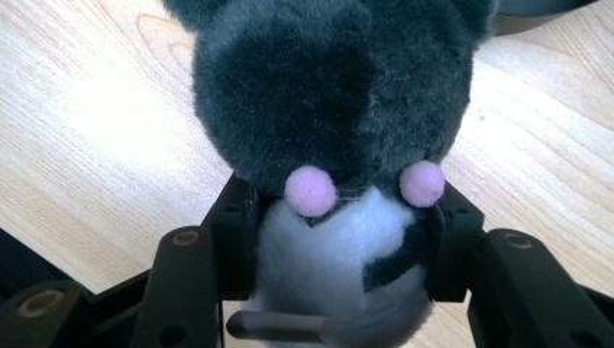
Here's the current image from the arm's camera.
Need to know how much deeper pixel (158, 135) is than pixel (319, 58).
10.1 centimetres
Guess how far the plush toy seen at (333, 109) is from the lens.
7.1 centimetres
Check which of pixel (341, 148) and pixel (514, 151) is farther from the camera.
Pixel (514, 151)
